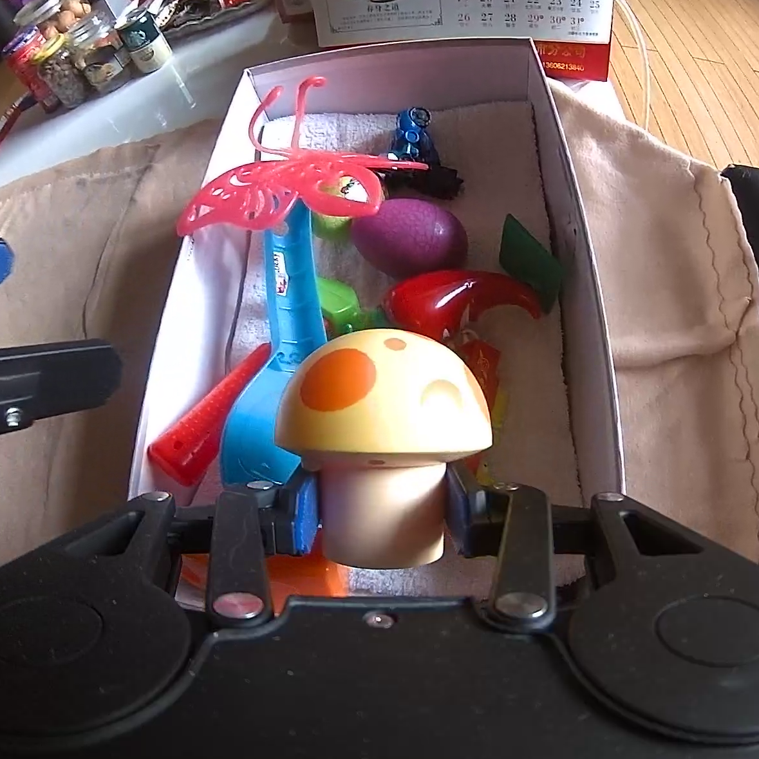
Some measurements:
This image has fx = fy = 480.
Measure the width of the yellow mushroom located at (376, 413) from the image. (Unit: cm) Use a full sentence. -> The real width of the yellow mushroom located at (376, 413) is roughly 4.4 centimetres.
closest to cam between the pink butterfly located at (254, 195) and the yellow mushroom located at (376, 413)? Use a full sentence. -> Of the yellow mushroom located at (376, 413) and the pink butterfly located at (254, 195), the one nearer the lens is the yellow mushroom.
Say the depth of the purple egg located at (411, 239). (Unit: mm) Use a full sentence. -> From the viewpoint of this photo, the purple egg located at (411, 239) is 248 millimetres away.
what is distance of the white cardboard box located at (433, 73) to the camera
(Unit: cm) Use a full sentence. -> The white cardboard box located at (433, 73) lies at roughly 28.3 centimetres from the camera.
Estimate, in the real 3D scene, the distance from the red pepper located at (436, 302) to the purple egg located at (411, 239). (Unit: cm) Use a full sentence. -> Between the red pepper located at (436, 302) and the purple egg located at (411, 239), the distance is 4.3 centimetres.
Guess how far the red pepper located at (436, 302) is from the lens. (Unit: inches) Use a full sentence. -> The camera is separated from the red pepper located at (436, 302) by 8.9 inches.
